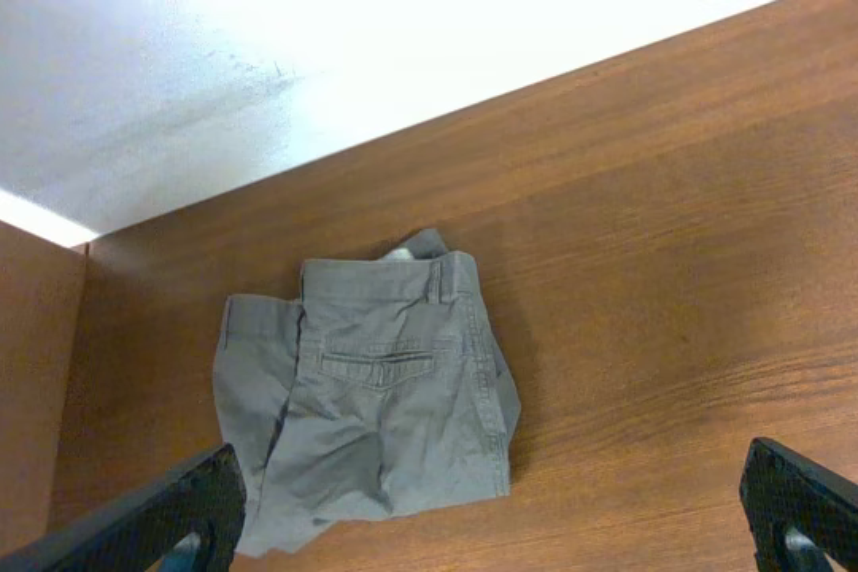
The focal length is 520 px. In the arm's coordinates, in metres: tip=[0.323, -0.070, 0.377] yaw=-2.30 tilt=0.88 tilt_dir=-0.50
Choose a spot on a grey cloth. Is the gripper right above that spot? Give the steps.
Grey cloth: pixel (366, 391)
Going straight down, the gripper lands at: (611, 492)
Gap right in the picture ≈ -0.219 m
Gap up in the picture ≈ 0.087 m
Picture right, in the arm's axes = (cos(yaw), sin(yaw)) = (cos(-2.30), sin(-2.30)) = (-0.666, -0.746)
Picture up, in the arm's axes = (-sin(yaw), cos(yaw)) = (0.746, -0.666)
Move = gap right × picture right + gap up × picture up = -0.219 × (-0.666, -0.746) + 0.087 × (0.746, -0.666) = (0.211, 0.105) m
Target = tip + move = (0.323, -0.070) + (0.211, 0.105) = (0.534, 0.035) m
Distance to move = √(0.211² + 0.105²) = 0.236 m
Lined up (within 0.02 m)? 0.236 ≥ 0.02, so no
